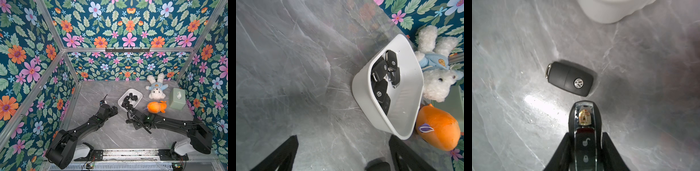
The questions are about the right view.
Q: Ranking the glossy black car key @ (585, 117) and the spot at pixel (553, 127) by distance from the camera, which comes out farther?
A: spot at pixel (553, 127)
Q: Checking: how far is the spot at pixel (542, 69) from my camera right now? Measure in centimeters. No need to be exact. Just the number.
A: 14
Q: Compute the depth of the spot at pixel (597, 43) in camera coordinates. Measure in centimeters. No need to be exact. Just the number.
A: 14
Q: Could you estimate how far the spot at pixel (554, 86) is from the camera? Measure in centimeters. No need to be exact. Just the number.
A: 15
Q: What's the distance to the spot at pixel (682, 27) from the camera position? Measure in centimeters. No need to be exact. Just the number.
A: 14
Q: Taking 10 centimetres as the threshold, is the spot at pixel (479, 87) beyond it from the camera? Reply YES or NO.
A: YES.
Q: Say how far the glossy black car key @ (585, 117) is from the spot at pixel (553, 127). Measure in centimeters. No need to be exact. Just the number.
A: 9
